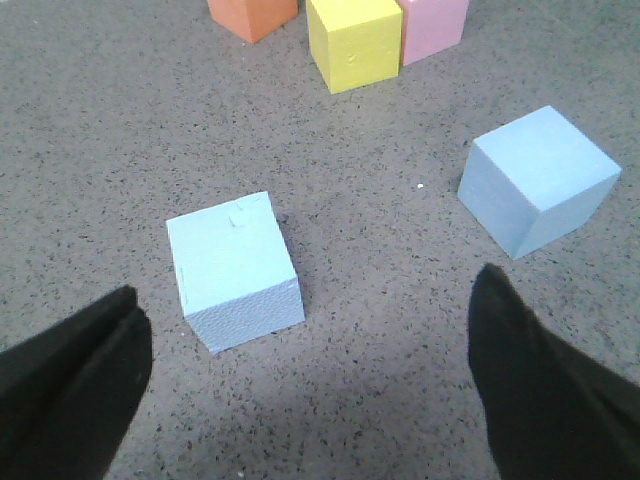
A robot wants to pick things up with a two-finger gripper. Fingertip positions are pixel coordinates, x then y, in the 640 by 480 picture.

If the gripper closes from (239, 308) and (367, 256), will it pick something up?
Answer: No

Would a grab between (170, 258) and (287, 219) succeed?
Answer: Yes

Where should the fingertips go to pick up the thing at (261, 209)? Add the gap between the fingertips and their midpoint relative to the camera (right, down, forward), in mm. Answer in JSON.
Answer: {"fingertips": [[171, 296], [305, 252]], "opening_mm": 81, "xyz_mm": [-48, 33, 289]}

